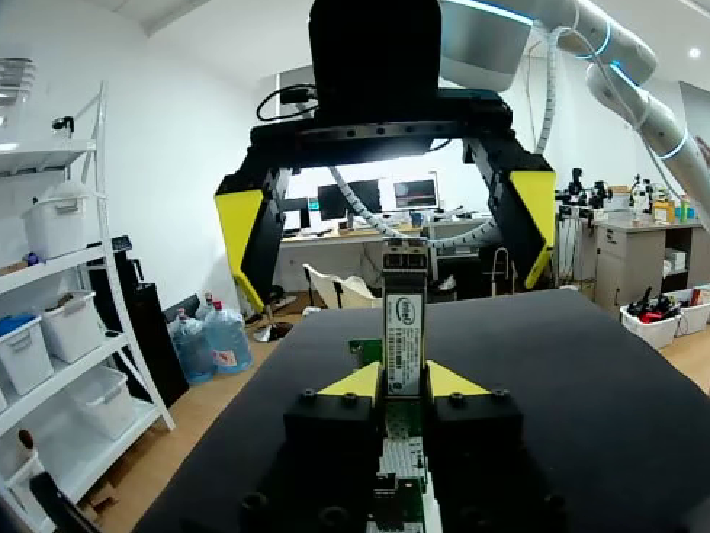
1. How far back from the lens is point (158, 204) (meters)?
1.924
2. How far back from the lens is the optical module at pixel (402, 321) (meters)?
0.097
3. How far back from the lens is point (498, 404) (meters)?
0.068
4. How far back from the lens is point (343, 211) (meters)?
2.903
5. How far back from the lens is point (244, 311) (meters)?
2.889
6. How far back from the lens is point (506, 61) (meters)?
0.215
